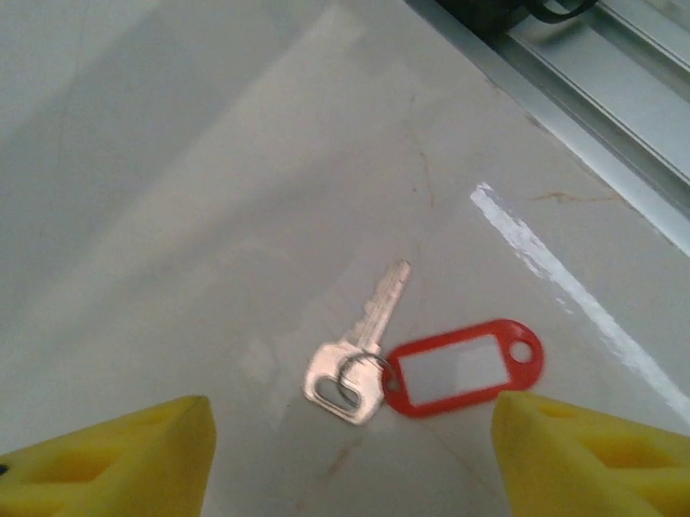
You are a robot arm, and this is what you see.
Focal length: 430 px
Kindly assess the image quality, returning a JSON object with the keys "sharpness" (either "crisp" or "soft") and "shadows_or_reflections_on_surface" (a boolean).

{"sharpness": "soft", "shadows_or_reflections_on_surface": true}

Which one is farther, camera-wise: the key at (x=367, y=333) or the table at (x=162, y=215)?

the table

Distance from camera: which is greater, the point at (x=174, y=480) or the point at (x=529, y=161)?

the point at (x=529, y=161)

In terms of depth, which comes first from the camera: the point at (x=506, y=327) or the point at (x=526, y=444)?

the point at (x=526, y=444)

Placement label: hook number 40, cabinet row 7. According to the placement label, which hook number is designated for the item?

The designated hook is number 40.

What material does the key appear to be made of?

Metal.

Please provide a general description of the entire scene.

A key attached by a ring to a red tag with a blank pale insert lies on a light grey surface marked with brownish streaks and a white stripe. Two yellow gripper fingers extend into view from the lower corners. A metallic, rail-like structure with a dark object on it occupies the upper right corner.

